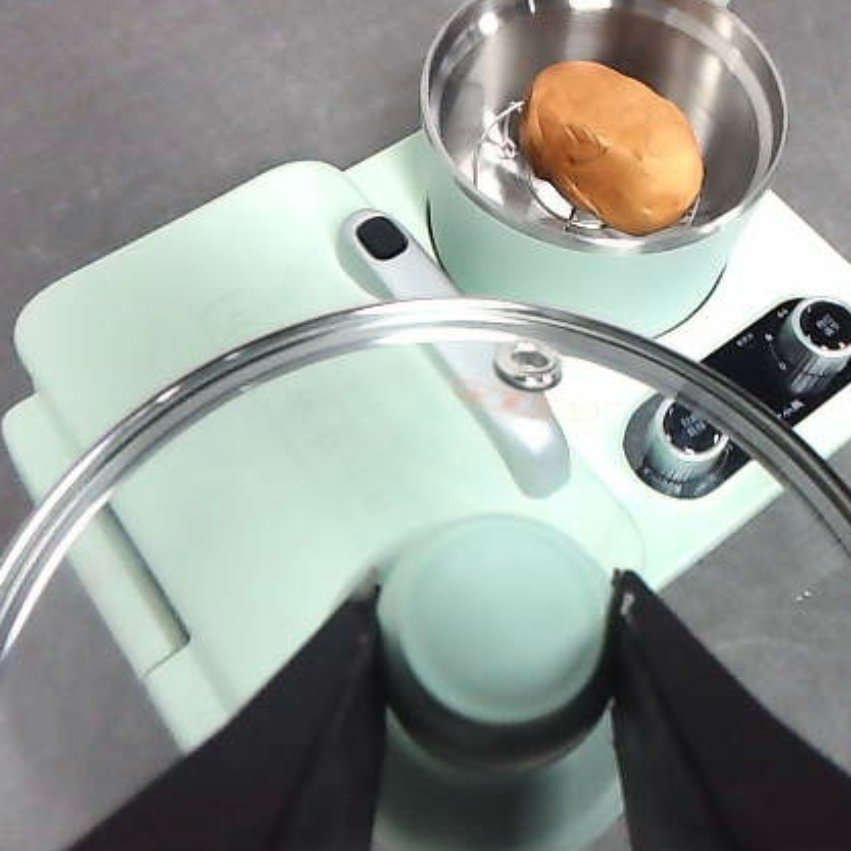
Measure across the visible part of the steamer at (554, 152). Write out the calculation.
Physical size ~ 15.5 cm
Edge pixels: (428, 176), (785, 111)
Apparent size = sqrt((785 - 428)**2 + (176 - 111)**2) = 363 px
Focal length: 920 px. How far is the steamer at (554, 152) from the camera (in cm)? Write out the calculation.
Distance = focal length * physical size / apparent size = 920 * 15.5 / 363 = 39.3 cm
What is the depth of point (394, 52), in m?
0.58
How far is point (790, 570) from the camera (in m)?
0.45
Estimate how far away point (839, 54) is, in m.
0.61
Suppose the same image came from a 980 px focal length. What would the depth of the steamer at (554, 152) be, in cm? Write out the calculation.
Distance = focal length * physical size / apparent size = 980 * 15.5 / 363 = 41.8 cm
